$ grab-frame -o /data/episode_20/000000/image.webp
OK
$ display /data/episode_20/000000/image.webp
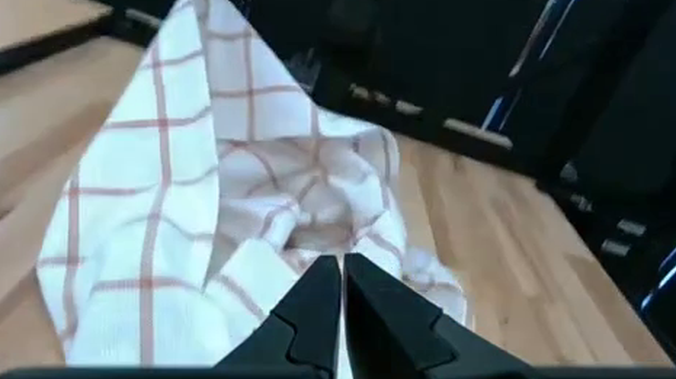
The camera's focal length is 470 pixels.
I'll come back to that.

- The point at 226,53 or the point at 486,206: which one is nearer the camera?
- The point at 226,53.
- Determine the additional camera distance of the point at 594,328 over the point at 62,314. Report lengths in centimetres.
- 20 cm.
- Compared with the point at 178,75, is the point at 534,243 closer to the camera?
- No.
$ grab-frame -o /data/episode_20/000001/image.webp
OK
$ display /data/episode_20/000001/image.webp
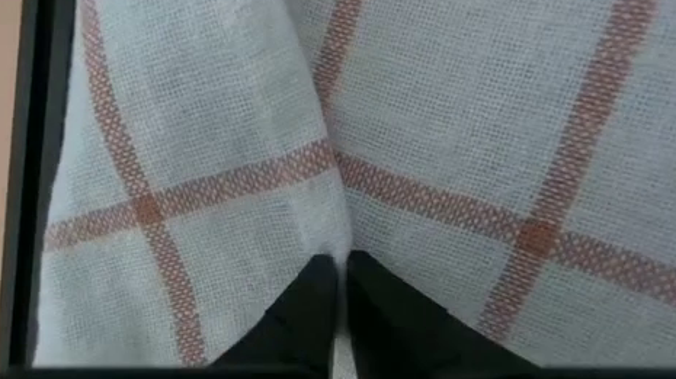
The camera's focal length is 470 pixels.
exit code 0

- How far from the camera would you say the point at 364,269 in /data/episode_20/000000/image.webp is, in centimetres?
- 10 cm.
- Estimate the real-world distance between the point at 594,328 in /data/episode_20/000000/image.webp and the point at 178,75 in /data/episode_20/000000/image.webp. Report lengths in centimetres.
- 45 cm.
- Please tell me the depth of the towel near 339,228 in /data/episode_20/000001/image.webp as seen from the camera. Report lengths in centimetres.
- 10 cm.
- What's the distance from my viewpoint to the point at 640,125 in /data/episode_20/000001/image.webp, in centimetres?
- 9 cm.
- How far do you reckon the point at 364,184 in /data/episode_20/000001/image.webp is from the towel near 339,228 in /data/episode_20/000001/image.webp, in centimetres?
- 1 cm.
